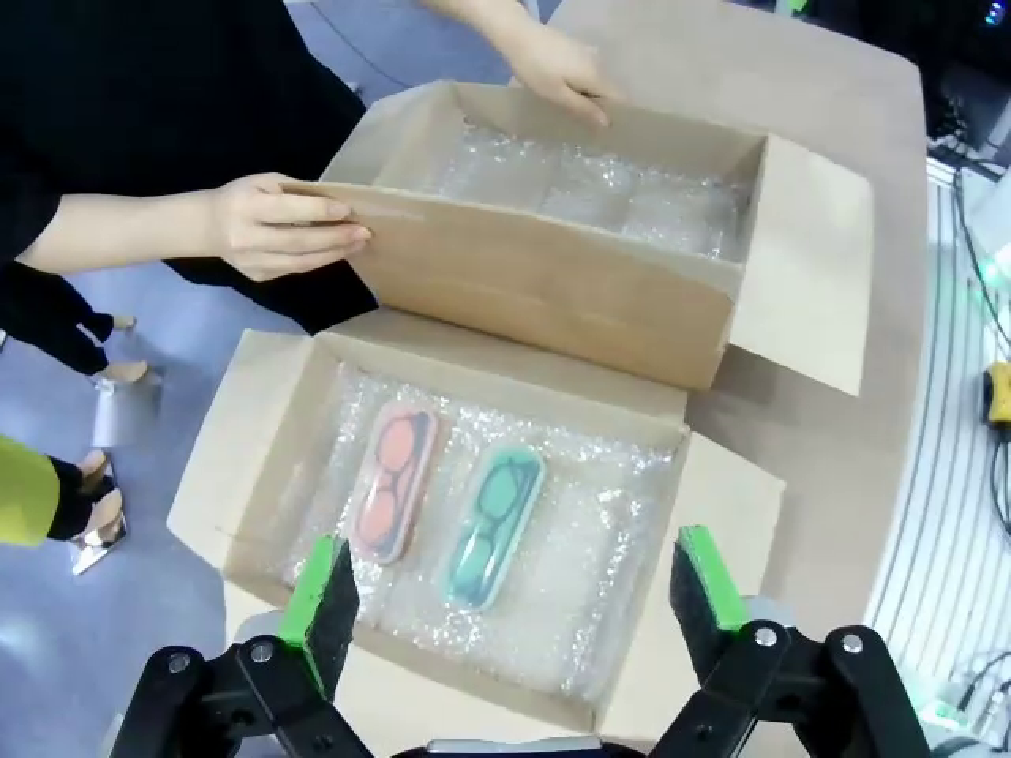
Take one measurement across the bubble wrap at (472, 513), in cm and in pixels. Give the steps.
Real span ≈ 23.3 cm
Edge pixels: (434, 649), (501, 412)
Apparent span = √((501 - 434)² + (649 - 412)²) = 246 px
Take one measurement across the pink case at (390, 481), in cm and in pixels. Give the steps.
Real span ≈ 15.7 cm
Edge pixels: (370, 560), (410, 405)
Apparent span = √((410 - 370)² + (560 - 405)²) = 160 px
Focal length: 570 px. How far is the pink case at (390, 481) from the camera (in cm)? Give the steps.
Distance from the camera = focal length · real span / apparent span = 570 · 15.7 / 160 = 55.9 cm
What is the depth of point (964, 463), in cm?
58.9
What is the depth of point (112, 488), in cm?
163.7
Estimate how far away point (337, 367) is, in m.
0.570
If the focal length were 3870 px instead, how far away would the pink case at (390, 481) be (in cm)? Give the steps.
Distance from the camera = focal length · real span / apparent span = 3870 · 15.7 / 160 = 379.7 cm
